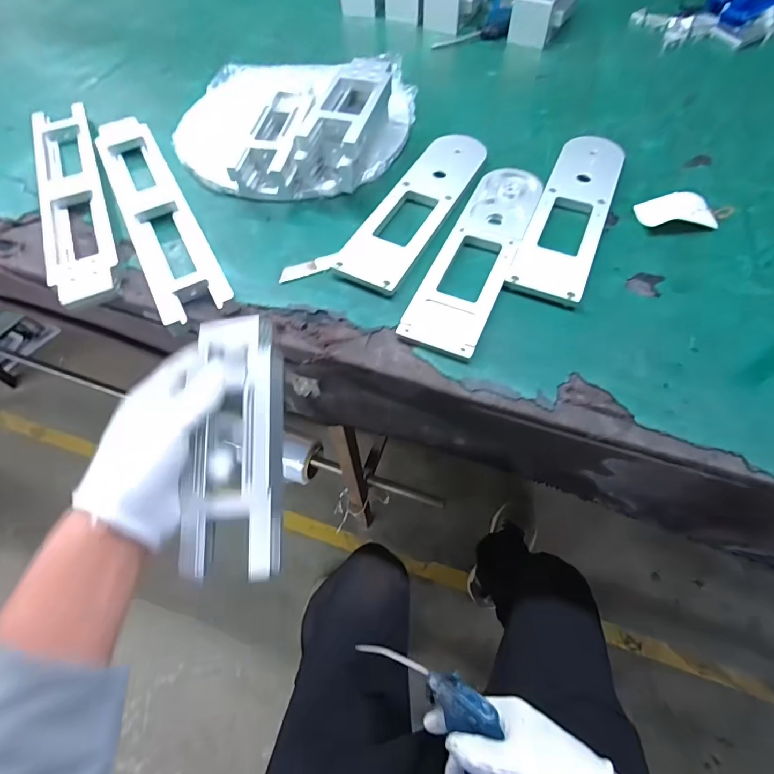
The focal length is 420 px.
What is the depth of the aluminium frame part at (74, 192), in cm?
54.2
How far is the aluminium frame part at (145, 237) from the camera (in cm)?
52.7
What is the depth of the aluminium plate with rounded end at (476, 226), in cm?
48.1
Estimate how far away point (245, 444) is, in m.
0.304
